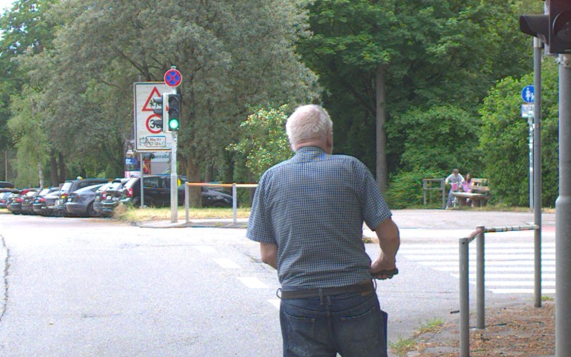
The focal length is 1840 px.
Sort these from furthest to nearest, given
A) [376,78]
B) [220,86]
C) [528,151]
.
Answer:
[376,78]
[220,86]
[528,151]

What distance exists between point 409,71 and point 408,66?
0.68 feet

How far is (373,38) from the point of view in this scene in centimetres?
6059

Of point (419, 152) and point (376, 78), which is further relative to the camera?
point (376, 78)

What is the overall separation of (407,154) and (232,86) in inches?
606

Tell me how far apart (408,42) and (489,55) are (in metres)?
3.05

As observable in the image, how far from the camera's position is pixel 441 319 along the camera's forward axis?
18.8 m

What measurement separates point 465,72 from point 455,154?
10.2 feet

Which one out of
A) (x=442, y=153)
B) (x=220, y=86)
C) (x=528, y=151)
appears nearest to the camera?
(x=528, y=151)

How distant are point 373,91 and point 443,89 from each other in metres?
3.05

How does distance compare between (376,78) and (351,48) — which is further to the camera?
(376,78)

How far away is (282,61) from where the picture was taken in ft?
172

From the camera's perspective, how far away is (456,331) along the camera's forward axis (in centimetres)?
1736

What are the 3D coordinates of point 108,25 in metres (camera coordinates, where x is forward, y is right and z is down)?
(52.36, -5.03, -4.33)

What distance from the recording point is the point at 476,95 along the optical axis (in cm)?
6204

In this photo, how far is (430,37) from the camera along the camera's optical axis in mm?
60997

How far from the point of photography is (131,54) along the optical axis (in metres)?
52.9

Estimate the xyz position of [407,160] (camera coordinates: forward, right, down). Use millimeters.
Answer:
(65030, 4305, -637)

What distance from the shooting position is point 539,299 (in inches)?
855

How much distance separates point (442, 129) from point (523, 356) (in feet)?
151

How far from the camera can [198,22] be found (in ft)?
167

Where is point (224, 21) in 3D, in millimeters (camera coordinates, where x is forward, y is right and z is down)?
(55575, -1840, -4712)

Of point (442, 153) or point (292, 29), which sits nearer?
point (292, 29)
